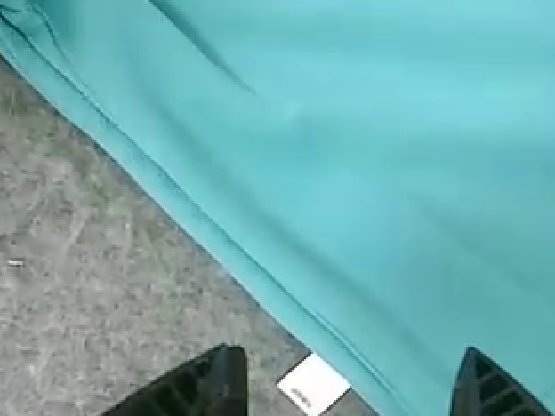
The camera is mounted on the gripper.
If I push the teal shirt near (431,80) from its right side, will it move toward the centre or away from the centre of the photo?
toward the centre
For a person standing where the camera is and facing the same way, which hand, left or right, is nearer to the teal shirt near (431,80)?
right
